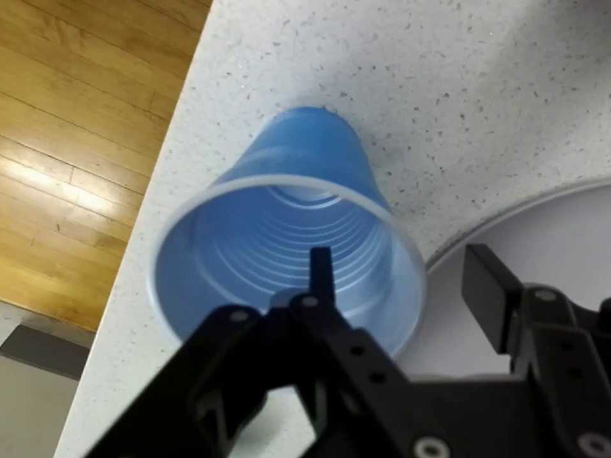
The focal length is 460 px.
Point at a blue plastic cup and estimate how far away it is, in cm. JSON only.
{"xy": [295, 201], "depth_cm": 26.3}
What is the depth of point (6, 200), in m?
1.283
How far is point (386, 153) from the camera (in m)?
0.251
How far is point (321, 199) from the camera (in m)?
0.264
